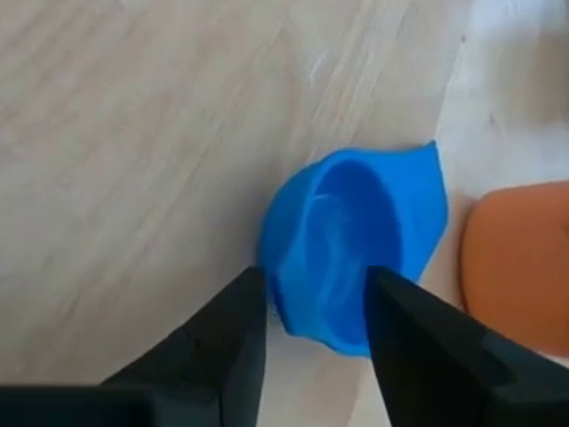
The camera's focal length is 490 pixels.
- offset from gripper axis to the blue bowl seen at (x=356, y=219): 1.5 centimeters right, 0.3 centimeters up.
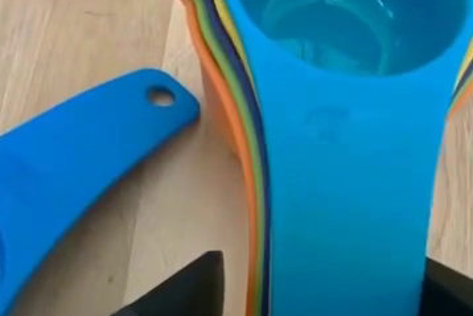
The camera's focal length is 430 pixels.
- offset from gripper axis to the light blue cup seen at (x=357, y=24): 1.6 centimeters right, 5.9 centimeters up.
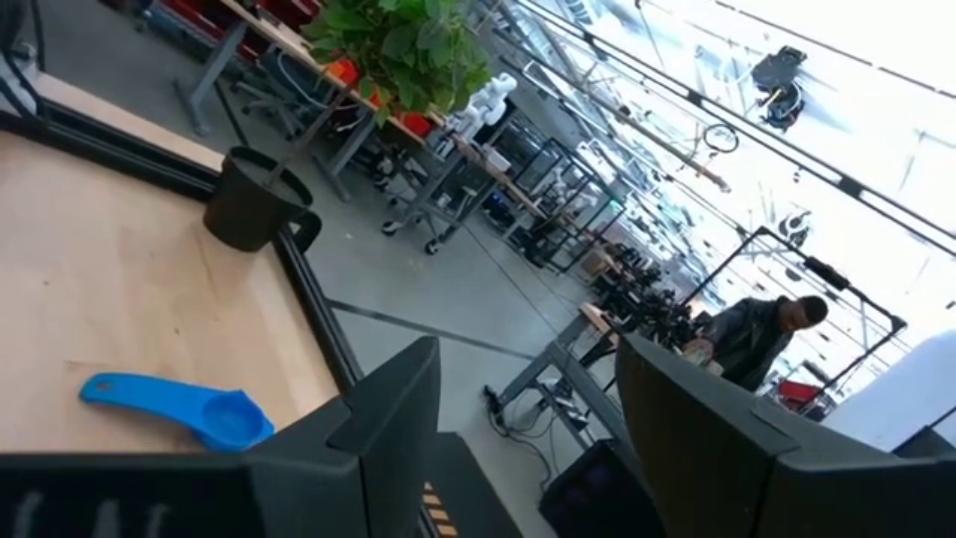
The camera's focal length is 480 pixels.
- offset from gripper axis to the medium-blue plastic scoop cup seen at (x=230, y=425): 21.4 centimeters left, 19.7 centimeters down.
